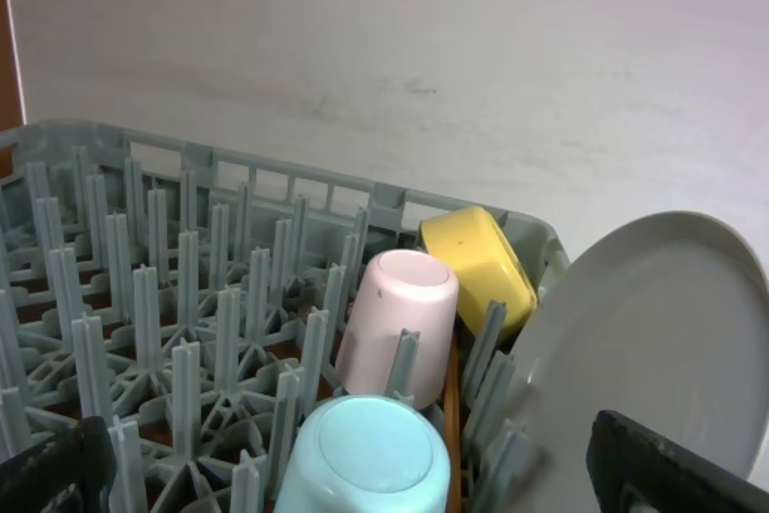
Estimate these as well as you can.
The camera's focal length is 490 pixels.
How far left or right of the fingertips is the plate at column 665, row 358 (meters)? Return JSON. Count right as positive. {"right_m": 0.142}
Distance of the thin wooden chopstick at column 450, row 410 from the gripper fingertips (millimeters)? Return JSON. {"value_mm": 239}
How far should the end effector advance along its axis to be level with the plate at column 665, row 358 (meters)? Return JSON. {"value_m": 0.107}
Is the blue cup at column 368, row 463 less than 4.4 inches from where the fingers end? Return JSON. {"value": true}
